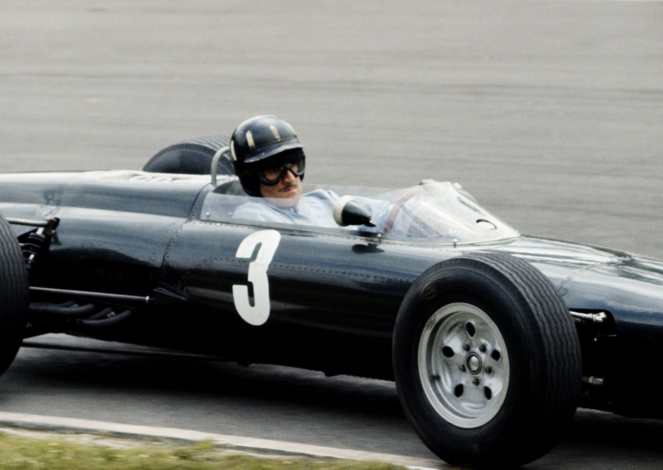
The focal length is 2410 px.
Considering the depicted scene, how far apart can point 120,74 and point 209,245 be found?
82.9 feet

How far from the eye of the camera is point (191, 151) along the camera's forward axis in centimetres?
1634

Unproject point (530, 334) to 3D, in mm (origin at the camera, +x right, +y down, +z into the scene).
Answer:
(770, 386, 9336)

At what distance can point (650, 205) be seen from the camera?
22906 mm

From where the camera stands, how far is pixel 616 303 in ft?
33.3

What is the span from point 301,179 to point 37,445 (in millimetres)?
4041

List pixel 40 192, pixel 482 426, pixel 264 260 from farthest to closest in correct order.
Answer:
pixel 40 192
pixel 264 260
pixel 482 426

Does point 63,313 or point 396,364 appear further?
point 63,313

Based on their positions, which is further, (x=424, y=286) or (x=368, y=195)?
(x=368, y=195)

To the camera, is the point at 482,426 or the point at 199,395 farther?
the point at 199,395

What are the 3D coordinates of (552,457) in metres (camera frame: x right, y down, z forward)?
(0.95, 0.95, 10.33)

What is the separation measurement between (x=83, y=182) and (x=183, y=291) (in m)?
1.88

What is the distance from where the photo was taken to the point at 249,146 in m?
13.3

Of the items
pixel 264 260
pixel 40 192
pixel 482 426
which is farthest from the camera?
pixel 40 192

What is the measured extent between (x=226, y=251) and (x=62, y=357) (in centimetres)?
303

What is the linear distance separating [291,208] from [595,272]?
8.68ft

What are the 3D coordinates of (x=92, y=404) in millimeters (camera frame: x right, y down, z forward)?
(-1216, 866, 12281)

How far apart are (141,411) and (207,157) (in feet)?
14.6

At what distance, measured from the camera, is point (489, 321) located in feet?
32.0

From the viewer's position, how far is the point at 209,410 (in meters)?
12.1

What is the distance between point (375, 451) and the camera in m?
10.5

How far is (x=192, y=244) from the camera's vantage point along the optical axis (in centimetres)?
1243

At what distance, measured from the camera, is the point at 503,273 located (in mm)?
9680
